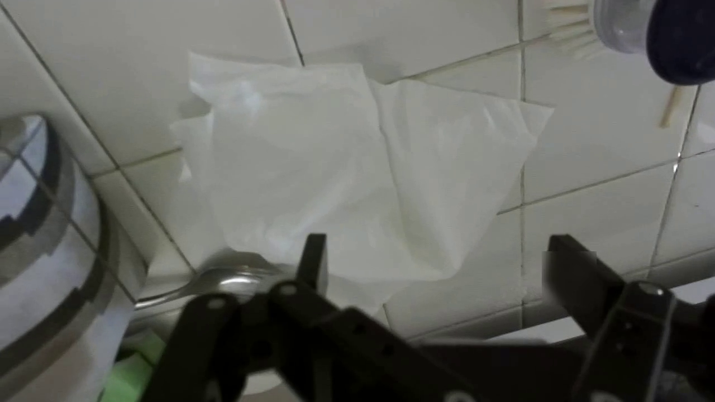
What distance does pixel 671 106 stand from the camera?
0.250 meters

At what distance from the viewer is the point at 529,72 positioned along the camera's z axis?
22.3 centimetres

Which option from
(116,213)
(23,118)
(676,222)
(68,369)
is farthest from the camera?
(676,222)

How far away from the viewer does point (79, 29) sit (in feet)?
0.594

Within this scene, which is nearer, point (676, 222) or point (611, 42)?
point (611, 42)

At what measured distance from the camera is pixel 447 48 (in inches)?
8.18

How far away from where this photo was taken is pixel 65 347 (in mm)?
169

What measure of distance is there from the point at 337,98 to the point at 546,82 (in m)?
0.117

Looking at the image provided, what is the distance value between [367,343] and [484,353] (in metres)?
0.027

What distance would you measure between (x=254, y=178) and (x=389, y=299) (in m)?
0.147

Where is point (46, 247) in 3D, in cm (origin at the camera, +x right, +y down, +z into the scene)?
(-13.2, 1.9, 17.4)

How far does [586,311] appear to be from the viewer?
0.434ft

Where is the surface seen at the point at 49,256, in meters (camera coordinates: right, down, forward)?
(-0.131, 0.023, 0.175)

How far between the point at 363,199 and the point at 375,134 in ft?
0.154

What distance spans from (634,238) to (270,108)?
291mm

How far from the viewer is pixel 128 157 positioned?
21.9 centimetres

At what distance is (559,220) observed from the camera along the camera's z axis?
0.966 ft

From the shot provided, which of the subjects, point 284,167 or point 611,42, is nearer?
point 611,42

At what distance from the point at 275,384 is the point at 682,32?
0.339 metres

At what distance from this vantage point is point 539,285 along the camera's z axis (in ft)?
1.098

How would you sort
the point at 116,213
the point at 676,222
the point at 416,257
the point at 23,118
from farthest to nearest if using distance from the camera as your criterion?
the point at 676,222 > the point at 416,257 > the point at 116,213 > the point at 23,118

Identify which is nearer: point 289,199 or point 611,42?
point 611,42

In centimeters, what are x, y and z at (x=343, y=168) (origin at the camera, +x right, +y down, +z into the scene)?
(-0.9, -2.0, 23.9)
